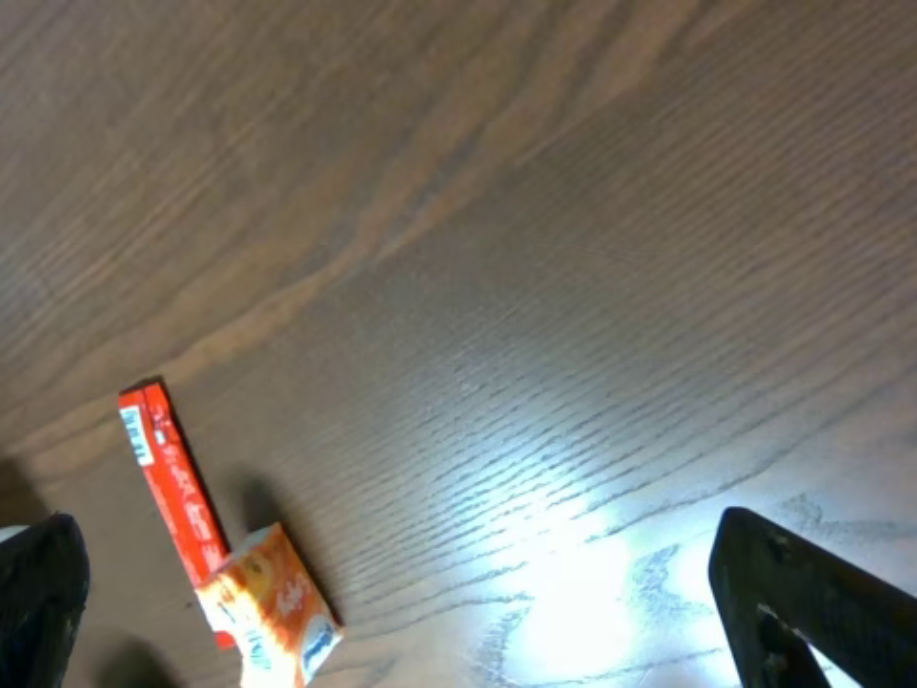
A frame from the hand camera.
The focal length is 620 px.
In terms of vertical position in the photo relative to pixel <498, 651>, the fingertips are further up.
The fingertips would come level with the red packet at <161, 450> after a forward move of 21.0 cm.
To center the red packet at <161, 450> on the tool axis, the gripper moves 12.5 cm to the left and 12.3 cm down.
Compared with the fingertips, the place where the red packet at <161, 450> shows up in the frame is higher.
